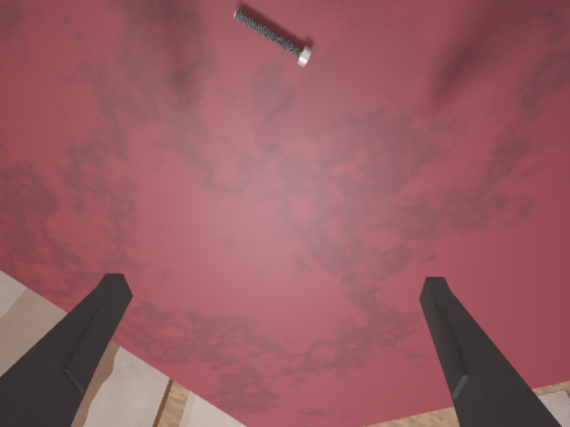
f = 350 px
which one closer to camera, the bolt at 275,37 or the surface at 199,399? The bolt at 275,37, it seems.
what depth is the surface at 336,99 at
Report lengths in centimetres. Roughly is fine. Roughly 16 centimetres.
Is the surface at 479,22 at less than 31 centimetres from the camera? Yep.
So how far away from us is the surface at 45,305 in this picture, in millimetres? 512 millimetres.
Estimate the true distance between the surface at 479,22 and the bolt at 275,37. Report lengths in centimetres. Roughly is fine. ~8 centimetres
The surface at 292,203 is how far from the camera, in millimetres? Roughly 192 millimetres from the viewpoint.
